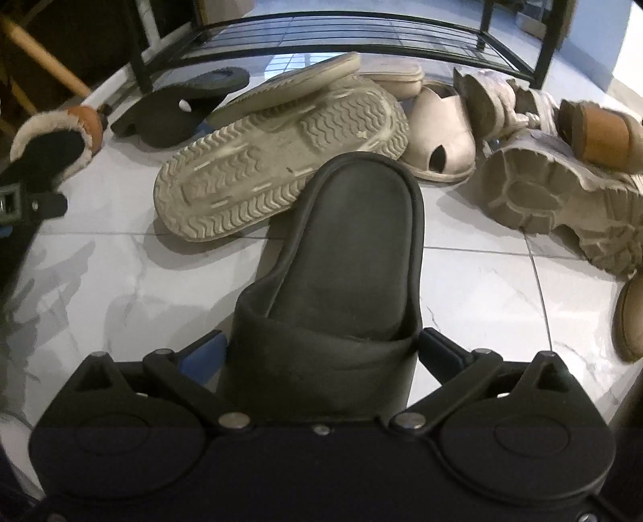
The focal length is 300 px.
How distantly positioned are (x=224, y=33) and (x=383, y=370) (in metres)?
0.958

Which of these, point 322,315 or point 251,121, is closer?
point 322,315

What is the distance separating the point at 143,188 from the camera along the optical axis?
1.043ft

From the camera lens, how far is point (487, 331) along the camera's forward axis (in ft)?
0.705

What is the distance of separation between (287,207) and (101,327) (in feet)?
0.695

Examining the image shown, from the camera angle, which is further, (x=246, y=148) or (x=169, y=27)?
(x=169, y=27)

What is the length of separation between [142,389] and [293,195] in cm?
18.7

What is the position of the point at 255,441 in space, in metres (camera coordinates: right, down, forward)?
(-0.013, 0.035, 0.050)

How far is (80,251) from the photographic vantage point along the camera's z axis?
274 mm

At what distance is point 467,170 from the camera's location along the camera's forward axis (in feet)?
0.954

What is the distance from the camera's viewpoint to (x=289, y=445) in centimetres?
4.9

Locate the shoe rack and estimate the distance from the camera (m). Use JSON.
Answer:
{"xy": [362, 37], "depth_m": 0.560}

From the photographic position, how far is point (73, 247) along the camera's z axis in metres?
0.278

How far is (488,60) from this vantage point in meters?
0.533

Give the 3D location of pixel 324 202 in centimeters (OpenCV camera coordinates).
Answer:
(0.1, -3.9, 19.4)

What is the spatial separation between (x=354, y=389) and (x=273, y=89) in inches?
8.18

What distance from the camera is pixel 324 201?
0.637ft

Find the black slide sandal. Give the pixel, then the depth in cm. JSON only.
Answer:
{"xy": [345, 257], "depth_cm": 17.8}

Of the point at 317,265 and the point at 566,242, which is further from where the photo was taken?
the point at 566,242
